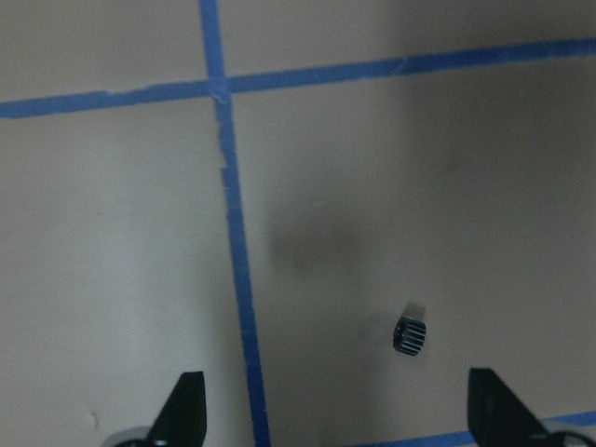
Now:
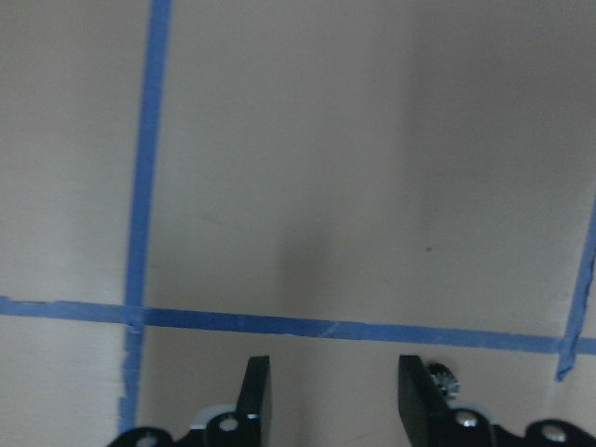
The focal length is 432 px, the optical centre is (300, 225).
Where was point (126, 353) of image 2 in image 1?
[219, 123]
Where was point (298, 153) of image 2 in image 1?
out of view
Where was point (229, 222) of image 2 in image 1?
out of view
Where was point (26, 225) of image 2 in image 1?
[109, 18]
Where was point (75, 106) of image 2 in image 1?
out of view
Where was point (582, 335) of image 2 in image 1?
out of view
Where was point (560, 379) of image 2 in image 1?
out of view
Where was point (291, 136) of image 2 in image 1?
out of view
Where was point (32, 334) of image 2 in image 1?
[133, 123]
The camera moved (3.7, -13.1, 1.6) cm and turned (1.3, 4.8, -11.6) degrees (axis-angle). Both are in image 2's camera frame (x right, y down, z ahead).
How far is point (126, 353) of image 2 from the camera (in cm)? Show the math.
In image 1: (219, 123)
Lens distortion: small
Without the rotation = (219, 123) rotated by (-1.3, -4.8, 11.6) degrees = (203, 114)
Disparity in y = 114 − 353 = -239 px
Pixels from centre = 114 − 225 = -111 px
Depth = (focal length × move down − pixels from centre × move ahead) ÷ disparity = (432 × (-13.1) − (-111) × 1.6) ÷ (-239) = (-5659.2 − (-177.6)) ÷ (-239) = -5481.6 ÷ (-239) = 22.9 cm
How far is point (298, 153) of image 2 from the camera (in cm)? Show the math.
In image 1: out of view, so can't triangulate
Depth ≈ 22.2 cm
